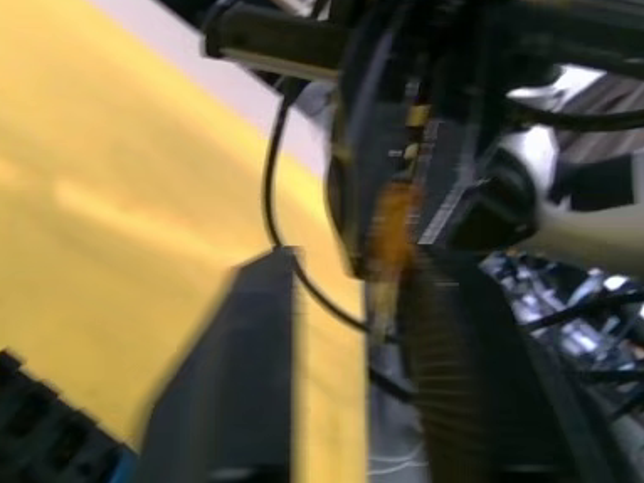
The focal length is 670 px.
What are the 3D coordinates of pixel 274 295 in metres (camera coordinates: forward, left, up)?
(0.083, 0.006, -0.007)

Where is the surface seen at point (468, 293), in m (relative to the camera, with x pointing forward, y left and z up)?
(0.080, -0.017, -0.006)

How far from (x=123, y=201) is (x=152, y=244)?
34mm

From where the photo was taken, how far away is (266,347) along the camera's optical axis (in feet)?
0.239

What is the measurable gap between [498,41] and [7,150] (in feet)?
0.839

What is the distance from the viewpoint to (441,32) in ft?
0.512

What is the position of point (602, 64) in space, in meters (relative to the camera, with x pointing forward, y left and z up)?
(0.153, -0.064, 0.040)

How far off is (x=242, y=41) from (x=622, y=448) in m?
0.149

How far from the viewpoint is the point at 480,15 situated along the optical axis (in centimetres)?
15.7

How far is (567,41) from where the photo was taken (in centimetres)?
15.6

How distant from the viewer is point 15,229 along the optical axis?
281mm

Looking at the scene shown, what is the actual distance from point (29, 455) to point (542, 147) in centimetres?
25.5

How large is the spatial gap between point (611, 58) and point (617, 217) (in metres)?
0.198

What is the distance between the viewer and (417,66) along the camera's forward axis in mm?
152

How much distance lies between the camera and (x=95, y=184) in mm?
350

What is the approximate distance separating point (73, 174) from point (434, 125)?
25.3 centimetres

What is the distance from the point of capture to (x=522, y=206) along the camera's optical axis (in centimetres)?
31.2

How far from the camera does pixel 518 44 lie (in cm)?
16.0
